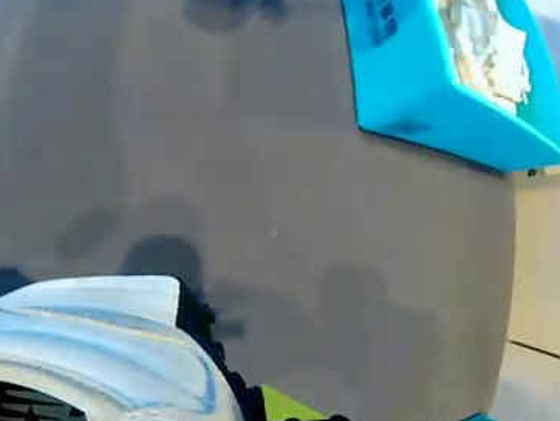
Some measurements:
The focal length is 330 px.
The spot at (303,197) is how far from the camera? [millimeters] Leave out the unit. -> 319
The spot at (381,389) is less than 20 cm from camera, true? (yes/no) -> No
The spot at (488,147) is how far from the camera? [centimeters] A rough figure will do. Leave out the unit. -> 35
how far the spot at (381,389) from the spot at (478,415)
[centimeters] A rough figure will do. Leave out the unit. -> 26
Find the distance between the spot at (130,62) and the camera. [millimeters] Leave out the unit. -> 275
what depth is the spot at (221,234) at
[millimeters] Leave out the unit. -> 290
